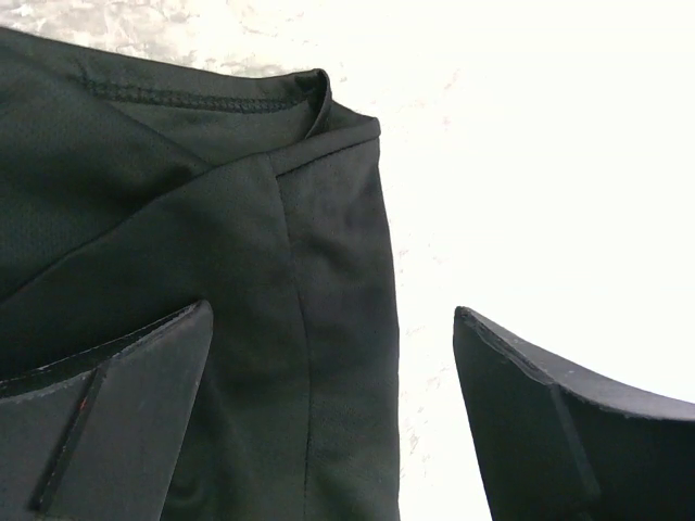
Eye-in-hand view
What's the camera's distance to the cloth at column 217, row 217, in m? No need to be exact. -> 0.14 meters
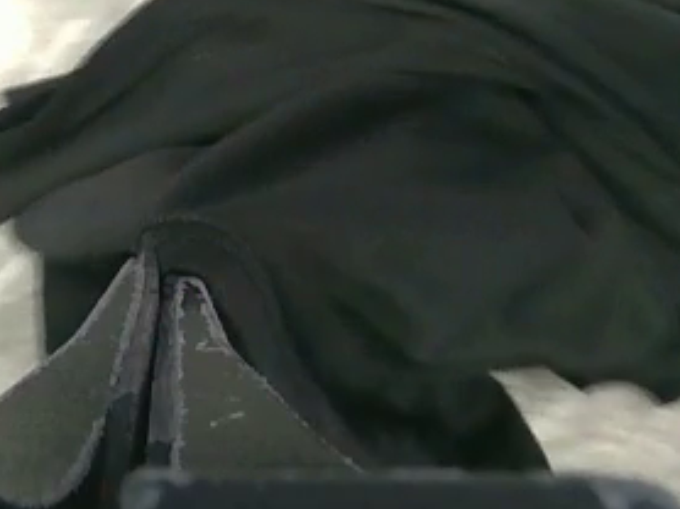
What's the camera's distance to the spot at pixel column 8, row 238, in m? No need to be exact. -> 0.30 meters
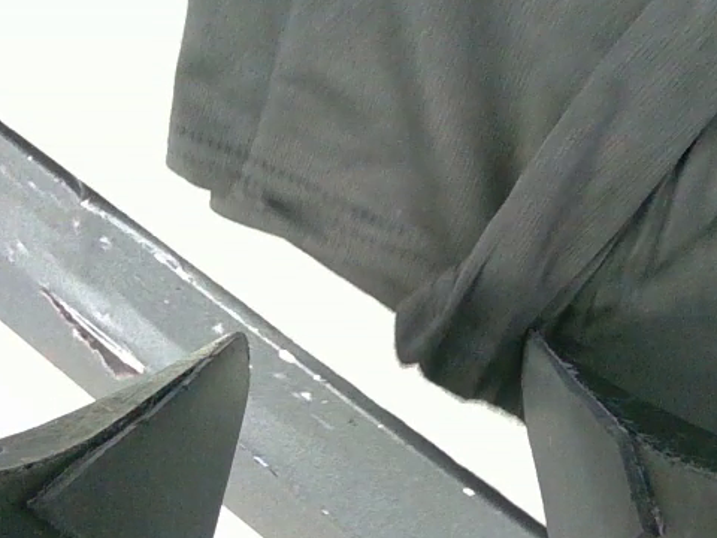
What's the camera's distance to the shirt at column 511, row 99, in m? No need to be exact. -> 0.13 meters
